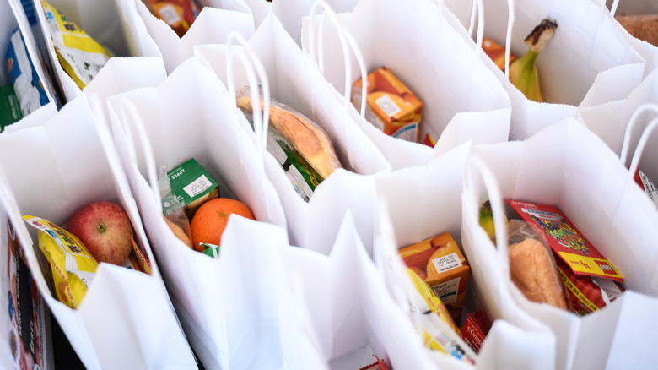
the orange juice box located at x=440, y=269 how wide Answer: About 0.054 m across.
What is the longest dimension of the orange juice box located at x=440, y=269? Answer: That's around 0.100 m.
Let me know the depth of the orange juice box located at x=440, y=269. Answer: The orange juice box located at x=440, y=269 sits about 1.009 m away.
